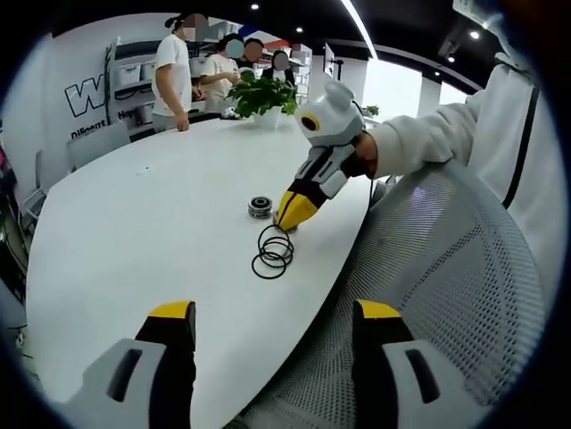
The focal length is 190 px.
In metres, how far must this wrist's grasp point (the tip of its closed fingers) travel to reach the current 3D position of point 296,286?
0.104

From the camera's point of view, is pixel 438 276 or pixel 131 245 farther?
pixel 131 245

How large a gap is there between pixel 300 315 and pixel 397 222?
20.0 cm

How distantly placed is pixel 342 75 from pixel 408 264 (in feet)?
19.263

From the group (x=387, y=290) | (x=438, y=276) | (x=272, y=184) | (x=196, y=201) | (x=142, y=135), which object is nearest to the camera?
(x=438, y=276)

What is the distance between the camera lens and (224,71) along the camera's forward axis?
3.742ft

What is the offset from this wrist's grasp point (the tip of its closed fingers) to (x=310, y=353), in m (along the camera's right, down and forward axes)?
(0.027, 0.085, 0.046)

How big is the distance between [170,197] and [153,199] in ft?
0.136

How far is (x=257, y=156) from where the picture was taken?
0.545 m

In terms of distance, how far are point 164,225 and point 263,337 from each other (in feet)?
0.788

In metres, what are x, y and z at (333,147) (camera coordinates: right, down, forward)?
(0.068, -0.093, 0.228)

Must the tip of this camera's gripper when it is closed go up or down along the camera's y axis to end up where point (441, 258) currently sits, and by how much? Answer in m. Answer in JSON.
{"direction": "up", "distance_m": 0.020}

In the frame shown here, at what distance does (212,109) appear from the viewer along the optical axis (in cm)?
126.6

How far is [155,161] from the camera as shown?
1.677ft

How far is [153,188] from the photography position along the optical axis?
0.374m

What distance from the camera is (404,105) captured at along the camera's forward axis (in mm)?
3569

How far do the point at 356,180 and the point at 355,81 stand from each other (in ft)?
17.751

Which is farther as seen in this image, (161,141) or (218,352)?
(161,141)

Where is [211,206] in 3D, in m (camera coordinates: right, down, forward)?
(-0.128, -0.022, 0.330)

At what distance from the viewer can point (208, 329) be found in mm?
162

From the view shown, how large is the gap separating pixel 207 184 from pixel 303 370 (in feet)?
1.269

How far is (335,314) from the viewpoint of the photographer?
202mm

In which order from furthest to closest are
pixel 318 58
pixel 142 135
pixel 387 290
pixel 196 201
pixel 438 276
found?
pixel 318 58, pixel 142 135, pixel 196 201, pixel 387 290, pixel 438 276

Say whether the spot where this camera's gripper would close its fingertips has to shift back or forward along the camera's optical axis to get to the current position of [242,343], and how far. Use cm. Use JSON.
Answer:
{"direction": "forward", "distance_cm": 3.9}

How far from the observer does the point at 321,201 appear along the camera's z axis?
21.7cm

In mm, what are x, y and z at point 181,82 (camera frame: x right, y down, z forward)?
(-615, -835, 816)

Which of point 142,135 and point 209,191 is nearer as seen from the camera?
point 209,191
